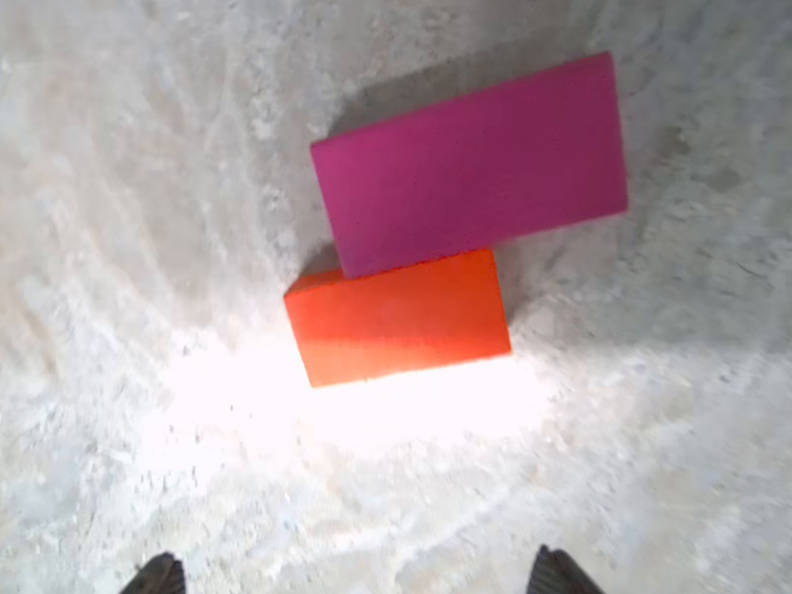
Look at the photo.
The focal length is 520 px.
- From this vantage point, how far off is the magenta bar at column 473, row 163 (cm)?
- 10.8cm or so.
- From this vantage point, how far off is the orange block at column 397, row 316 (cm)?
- 12.2cm or so.
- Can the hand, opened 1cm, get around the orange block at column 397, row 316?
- no
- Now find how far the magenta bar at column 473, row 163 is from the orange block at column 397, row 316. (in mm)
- Close to 36mm.
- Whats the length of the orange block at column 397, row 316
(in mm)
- My estimate is 49mm.
